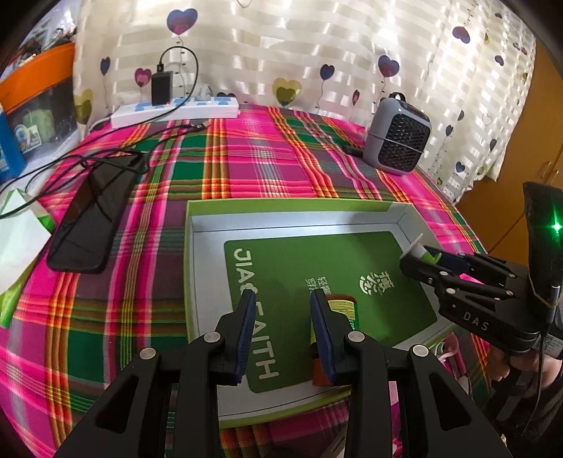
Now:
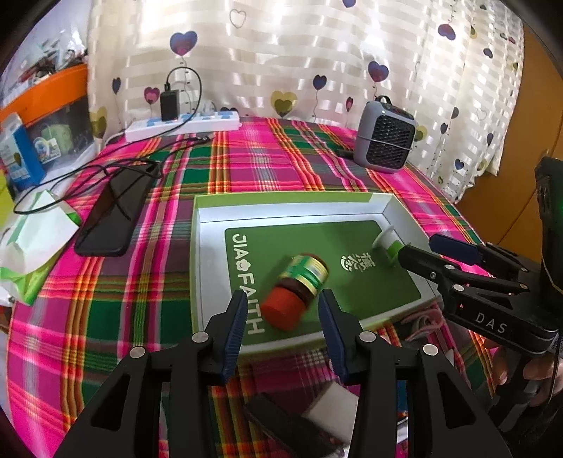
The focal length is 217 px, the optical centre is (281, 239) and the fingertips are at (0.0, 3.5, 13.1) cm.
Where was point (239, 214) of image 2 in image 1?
[241, 223]
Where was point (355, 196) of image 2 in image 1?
[373, 204]
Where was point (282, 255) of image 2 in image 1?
[292, 276]
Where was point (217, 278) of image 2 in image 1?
[217, 307]
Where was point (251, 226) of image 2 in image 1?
[256, 238]
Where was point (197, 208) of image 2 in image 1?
[191, 216]
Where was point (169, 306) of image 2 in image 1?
[160, 342]
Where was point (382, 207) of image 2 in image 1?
[398, 217]
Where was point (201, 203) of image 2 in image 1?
[195, 209]
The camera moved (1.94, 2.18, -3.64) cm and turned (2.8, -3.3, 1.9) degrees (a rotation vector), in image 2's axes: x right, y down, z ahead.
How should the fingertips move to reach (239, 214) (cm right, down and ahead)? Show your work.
In image 1: (241, 223)
Lens distortion: small
With the camera's turn undone = (241, 223) rotated by (-2.8, 3.3, -1.9) degrees = (254, 235)
Parallax in y = 235 - 214 = 21 px
Pixels from centre = 235 - 239 = -4 px
Depth = (focal length * move down - pixels from centre * move ahead) / parallax = (217 * 2.18 - (-4) * (-3.64)) / 21 = (473.06 - 14.56) / 21 = 458.5 / 21 = 21.8 cm
Right of the camera = (x - centre x) * depth / focal length = (239 - 281) * 21.8 / 217 = -4.2 cm
Down from the camera = (y - centre y) * depth / focal length = (214 - 239) * 21.8 / 217 = -2.5 cm
Offset = (right, down, depth) - fingertips = (-4.2, -2.5, 21.8) - (0.0, 3.5, 13.1) = (-4.2, -6.0, 8.7) cm
If I closed now, would that point be between the fingertips? no
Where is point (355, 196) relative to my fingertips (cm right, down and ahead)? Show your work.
In image 1: (373, 204)
Lens distortion: too large to triangulate
Estimated depth: about 23.8 cm
Right of the camera: about 8.6 cm
Down from the camera: about -5.0 cm
Offset = (right, down, depth) - fingertips = (8.6, -5.0, 23.8) - (0.0, 3.5, 13.1) = (8.6, -8.5, 10.7) cm
If I closed now, would that point be between the fingertips? no
